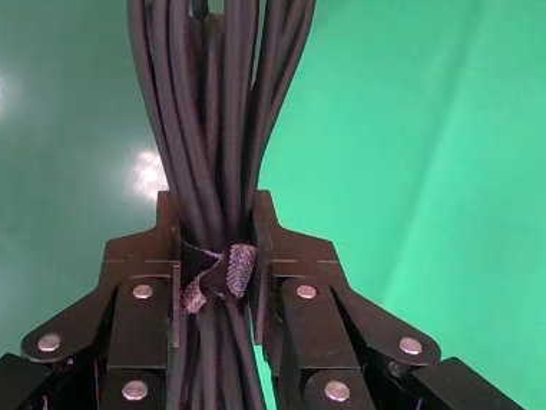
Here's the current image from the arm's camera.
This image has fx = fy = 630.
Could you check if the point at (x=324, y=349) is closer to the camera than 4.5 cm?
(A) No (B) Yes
A
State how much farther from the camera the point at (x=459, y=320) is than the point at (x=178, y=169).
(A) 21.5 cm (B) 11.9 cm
A
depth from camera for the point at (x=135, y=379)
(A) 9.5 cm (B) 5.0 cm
A
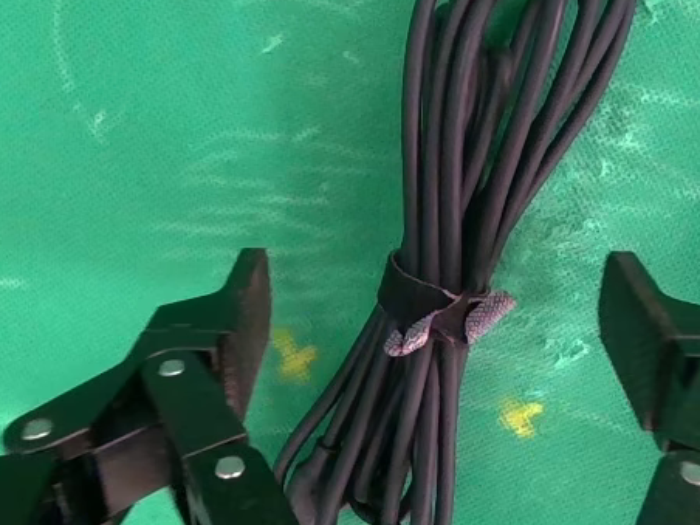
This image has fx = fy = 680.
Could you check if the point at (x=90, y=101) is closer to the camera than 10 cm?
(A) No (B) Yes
A
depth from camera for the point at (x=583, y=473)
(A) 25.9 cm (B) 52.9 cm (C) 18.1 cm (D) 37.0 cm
C
